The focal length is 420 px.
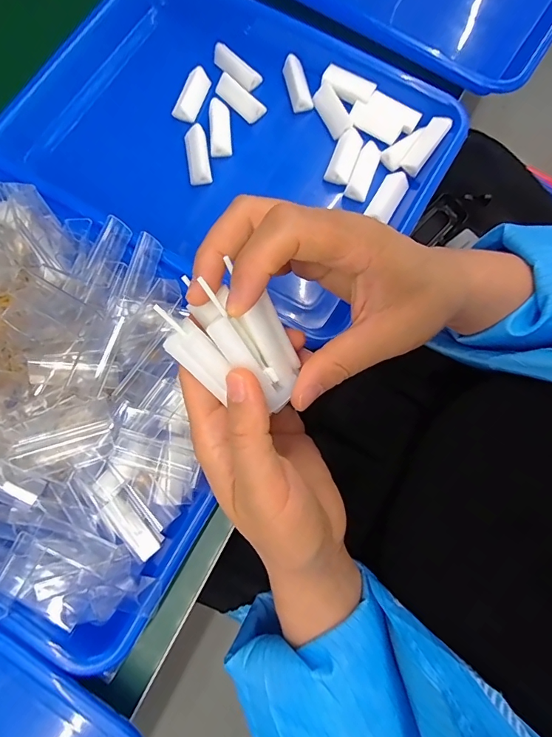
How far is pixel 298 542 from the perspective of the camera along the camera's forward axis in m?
0.187

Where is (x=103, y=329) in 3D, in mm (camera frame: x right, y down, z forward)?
(-120, -28, 285)

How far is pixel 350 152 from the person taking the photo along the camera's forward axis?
1.138 ft

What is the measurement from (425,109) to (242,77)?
0.161 metres

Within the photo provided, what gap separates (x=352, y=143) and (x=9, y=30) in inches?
86.73

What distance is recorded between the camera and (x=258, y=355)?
0.187m

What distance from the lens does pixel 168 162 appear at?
0.351m

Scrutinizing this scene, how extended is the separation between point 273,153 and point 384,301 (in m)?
0.234

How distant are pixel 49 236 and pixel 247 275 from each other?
217mm

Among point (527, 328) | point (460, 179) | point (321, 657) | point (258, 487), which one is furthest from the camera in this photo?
point (460, 179)

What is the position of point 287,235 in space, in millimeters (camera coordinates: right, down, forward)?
(4, -50, 156)

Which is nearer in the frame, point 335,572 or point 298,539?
point 298,539

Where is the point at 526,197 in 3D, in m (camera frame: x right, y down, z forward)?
(0.377, -0.260, 0.648)

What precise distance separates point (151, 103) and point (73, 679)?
0.444 metres

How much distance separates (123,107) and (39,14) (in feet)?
6.725

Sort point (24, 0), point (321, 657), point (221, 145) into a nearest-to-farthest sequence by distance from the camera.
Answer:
point (321, 657) < point (221, 145) < point (24, 0)

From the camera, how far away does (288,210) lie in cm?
15.6

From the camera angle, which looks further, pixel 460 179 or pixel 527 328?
pixel 460 179

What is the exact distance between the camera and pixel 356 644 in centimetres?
21.5

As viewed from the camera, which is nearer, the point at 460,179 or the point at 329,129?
the point at 329,129

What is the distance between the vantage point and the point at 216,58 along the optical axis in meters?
0.366

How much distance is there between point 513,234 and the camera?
10.17 inches

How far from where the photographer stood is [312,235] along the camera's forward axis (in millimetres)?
159
